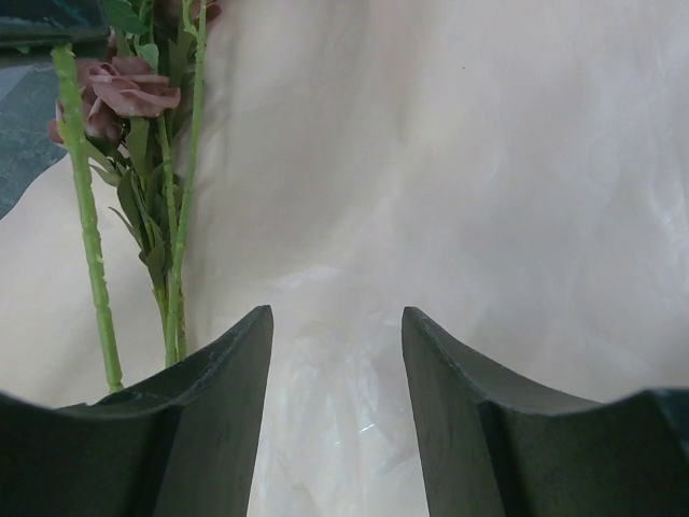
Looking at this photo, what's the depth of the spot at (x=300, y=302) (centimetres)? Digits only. 24.5
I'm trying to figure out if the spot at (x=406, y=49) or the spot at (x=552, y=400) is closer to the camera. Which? spot at (x=552, y=400)
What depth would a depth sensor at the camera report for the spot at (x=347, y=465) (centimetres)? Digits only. 21.1
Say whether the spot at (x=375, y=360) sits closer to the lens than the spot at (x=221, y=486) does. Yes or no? No
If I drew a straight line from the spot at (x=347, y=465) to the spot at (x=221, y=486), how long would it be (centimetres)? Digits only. 13.9
